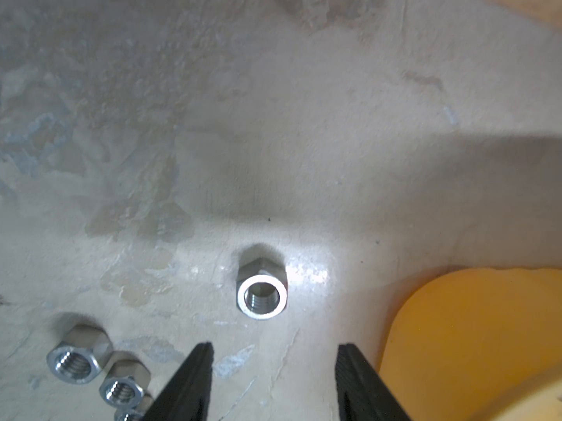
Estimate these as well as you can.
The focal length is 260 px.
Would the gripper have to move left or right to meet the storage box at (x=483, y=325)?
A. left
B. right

B

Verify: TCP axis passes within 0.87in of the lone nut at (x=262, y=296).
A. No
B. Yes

B

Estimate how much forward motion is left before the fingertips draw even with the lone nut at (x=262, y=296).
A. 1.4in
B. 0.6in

A

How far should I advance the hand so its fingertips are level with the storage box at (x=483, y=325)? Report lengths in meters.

0.006m

